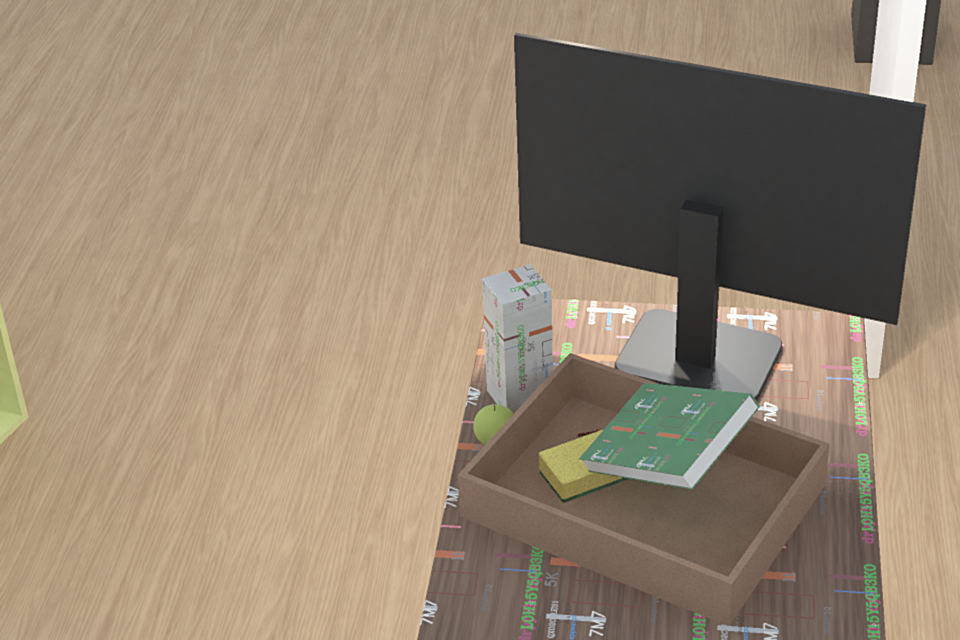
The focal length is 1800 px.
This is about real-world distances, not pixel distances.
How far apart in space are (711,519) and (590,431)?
23.6 centimetres

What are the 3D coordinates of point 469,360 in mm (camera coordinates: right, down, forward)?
(-24, 92, 4096)

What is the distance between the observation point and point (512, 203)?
4601 millimetres

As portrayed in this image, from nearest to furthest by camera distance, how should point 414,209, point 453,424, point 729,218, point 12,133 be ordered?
point 729,218 → point 453,424 → point 414,209 → point 12,133

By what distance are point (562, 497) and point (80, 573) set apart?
4.940 feet

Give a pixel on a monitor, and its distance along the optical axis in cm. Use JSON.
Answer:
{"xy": [715, 195], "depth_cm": 249.3}

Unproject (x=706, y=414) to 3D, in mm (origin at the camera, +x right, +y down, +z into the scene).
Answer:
(292, 122, 2319)

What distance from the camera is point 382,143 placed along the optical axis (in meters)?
4.857

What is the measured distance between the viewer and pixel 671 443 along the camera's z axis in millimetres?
2314

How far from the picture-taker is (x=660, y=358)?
2.667 metres

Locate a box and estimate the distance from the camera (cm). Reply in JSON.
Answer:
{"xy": [517, 334], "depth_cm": 250.7}

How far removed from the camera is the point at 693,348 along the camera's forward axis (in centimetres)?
263.4

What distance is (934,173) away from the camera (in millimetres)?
4638

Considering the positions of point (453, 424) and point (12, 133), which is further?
point (12, 133)

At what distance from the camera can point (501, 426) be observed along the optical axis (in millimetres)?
2502

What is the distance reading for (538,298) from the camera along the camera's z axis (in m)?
2.486

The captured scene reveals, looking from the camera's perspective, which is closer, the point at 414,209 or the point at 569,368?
the point at 569,368

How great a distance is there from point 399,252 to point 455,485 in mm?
2015

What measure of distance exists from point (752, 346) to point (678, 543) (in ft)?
1.408
